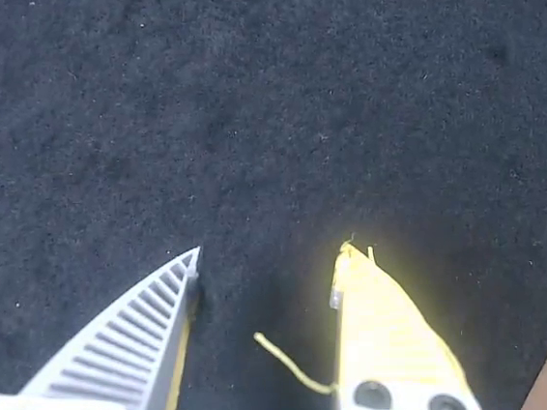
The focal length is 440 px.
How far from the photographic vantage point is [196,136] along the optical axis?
0.179m

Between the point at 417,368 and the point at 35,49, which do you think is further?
the point at 35,49

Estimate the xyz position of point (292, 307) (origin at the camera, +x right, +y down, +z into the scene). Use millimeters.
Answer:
(7, 40, 172)

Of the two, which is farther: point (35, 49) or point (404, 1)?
point (404, 1)

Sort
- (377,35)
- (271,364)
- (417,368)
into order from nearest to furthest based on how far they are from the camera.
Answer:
(417,368), (271,364), (377,35)

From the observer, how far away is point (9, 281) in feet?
0.509

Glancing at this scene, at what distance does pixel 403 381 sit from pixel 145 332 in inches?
2.12

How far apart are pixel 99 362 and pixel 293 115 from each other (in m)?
0.130

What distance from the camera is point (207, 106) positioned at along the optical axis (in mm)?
182

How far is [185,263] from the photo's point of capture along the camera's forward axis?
0.127 meters

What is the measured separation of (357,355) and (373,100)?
5.23 inches

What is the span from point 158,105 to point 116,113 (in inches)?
0.67

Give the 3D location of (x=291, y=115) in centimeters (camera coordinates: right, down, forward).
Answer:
(0.8, -3.8, 18.8)

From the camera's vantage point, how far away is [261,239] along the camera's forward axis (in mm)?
175

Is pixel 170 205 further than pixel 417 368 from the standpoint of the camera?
Yes

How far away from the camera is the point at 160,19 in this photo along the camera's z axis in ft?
0.610

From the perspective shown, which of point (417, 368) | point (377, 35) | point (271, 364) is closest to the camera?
point (417, 368)

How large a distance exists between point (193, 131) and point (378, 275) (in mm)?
98

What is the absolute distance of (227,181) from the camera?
6.98 inches

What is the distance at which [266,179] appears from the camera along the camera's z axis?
0.592 ft

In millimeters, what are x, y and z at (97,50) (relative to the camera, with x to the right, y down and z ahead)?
(-72, -63, 178)

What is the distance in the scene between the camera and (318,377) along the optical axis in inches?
6.64

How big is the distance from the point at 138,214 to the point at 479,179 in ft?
0.479
